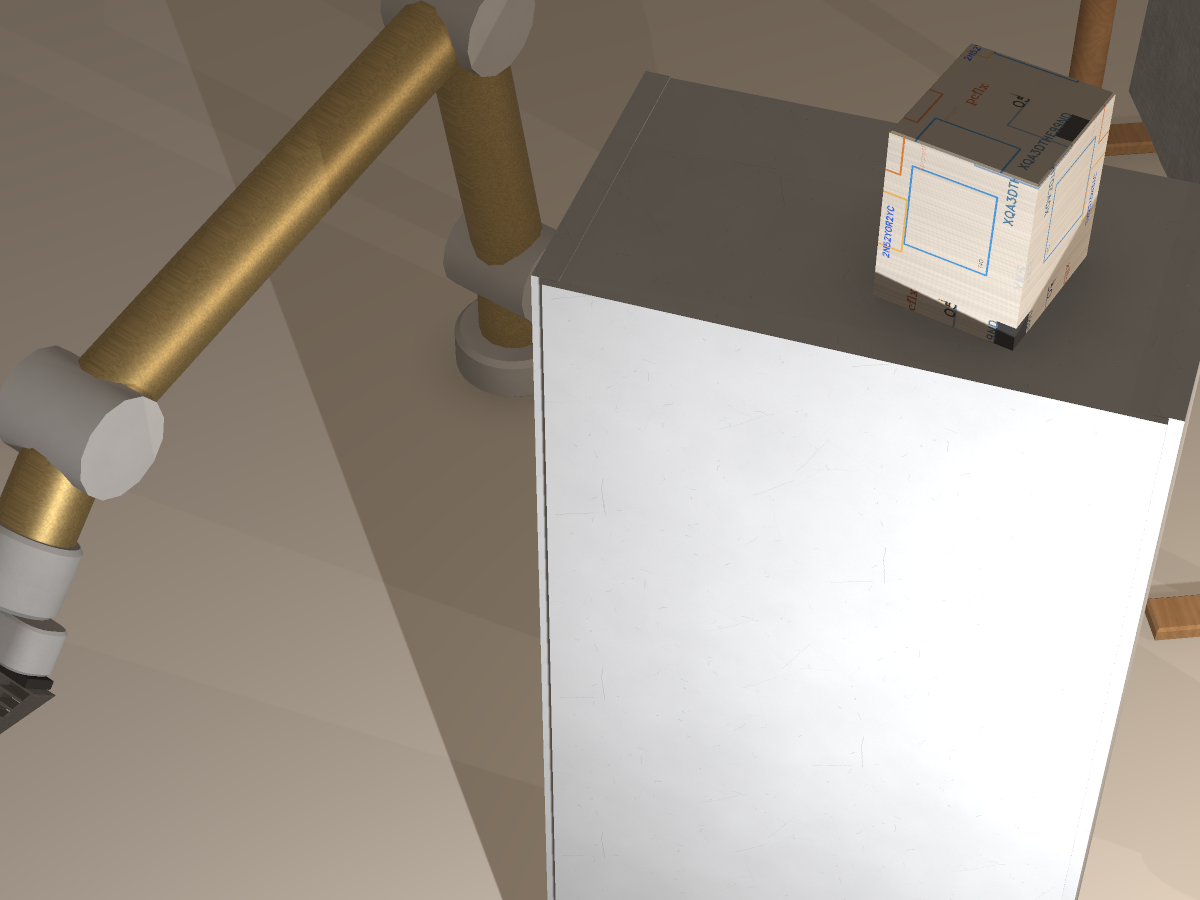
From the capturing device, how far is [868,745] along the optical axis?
3.746 ft

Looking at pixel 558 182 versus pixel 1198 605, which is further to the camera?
pixel 558 182

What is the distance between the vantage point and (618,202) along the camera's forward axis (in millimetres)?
1051

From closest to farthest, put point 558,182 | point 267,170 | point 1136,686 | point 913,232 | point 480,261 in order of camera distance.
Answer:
point 913,232, point 267,170, point 1136,686, point 480,261, point 558,182

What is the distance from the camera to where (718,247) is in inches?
40.51

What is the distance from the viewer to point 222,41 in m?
2.12

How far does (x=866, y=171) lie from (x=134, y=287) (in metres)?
0.95

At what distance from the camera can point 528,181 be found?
1.68 m

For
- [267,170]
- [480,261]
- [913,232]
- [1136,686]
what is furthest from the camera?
[480,261]

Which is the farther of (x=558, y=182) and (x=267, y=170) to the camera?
(x=558, y=182)

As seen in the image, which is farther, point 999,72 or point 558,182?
point 558,182

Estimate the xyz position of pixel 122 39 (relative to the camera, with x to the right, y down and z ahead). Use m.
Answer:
(-0.414, -0.356, 2.120)

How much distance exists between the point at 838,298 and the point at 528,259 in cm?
72.7

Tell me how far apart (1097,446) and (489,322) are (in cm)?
85.4

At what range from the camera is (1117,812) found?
5.002 feet

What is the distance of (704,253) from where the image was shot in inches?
40.40

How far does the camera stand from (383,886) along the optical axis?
148.5 cm

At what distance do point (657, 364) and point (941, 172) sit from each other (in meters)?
0.15

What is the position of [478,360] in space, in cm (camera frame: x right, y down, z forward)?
(-8.8, -6.5, 177.7)

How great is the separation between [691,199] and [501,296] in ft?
2.26

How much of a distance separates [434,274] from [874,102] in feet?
1.39

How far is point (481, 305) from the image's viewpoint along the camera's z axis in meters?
1.77

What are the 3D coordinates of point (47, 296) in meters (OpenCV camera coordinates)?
(-0.424, -0.118, 1.877)
